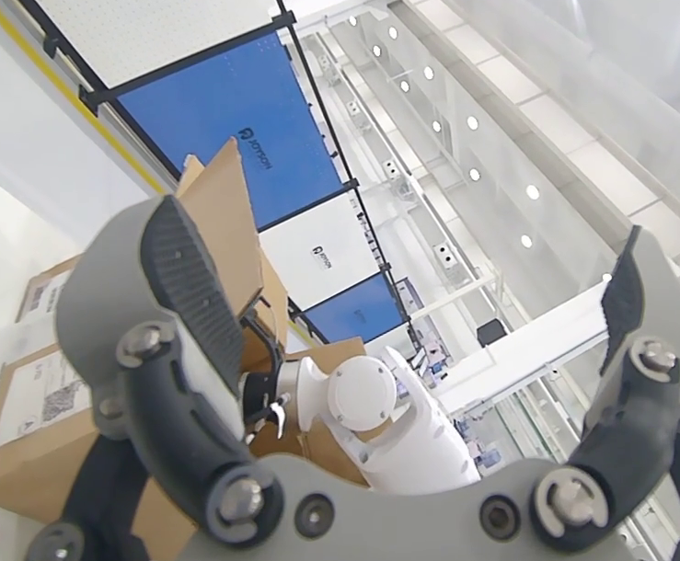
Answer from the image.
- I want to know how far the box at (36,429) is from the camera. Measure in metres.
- Close to 0.378 metres.
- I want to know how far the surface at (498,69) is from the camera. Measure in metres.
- Close to 5.775 metres.
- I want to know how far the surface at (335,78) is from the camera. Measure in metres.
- Close to 8.013 metres.
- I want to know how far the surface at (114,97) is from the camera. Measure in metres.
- Close to 2.426 metres.
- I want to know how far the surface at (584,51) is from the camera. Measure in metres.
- Close to 4.553 metres.
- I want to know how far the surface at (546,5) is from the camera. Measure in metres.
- Close to 4.732 metres.
